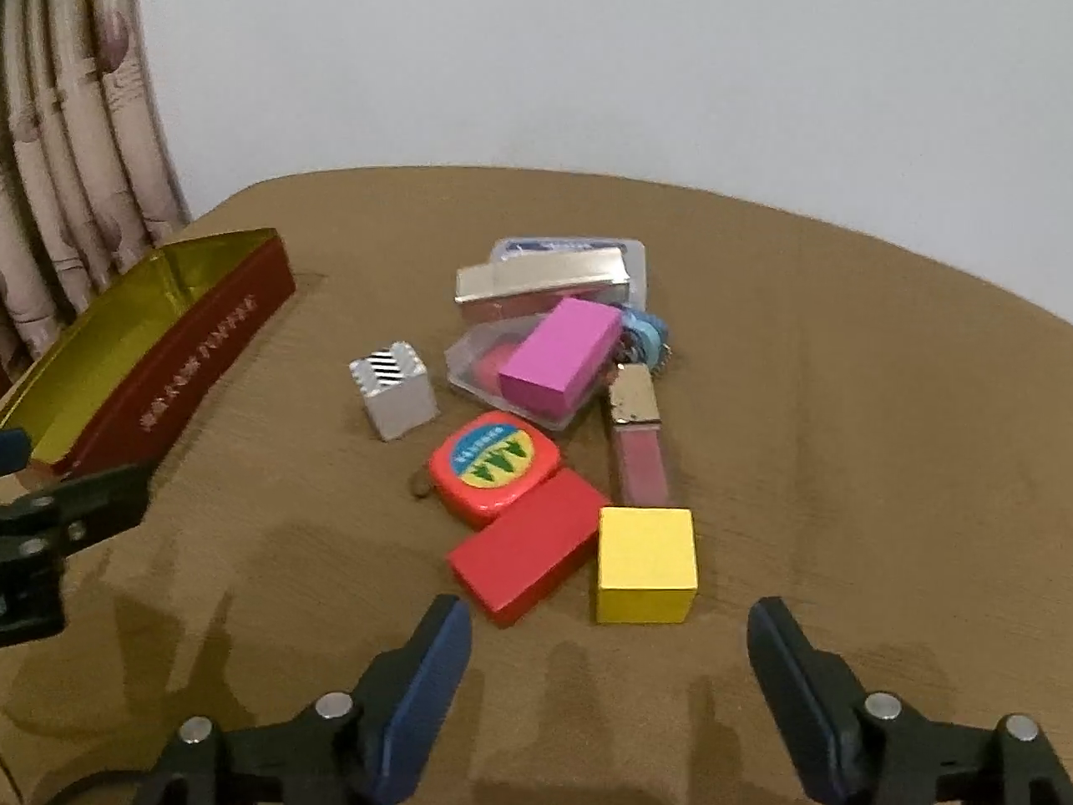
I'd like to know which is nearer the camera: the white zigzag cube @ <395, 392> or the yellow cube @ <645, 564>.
yellow cube
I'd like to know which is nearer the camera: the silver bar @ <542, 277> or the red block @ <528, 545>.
red block
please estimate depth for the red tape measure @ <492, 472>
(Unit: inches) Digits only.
8.2
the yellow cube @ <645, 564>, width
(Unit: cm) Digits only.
3.5
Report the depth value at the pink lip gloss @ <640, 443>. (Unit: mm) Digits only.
223
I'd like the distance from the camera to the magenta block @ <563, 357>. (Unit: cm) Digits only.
22.2
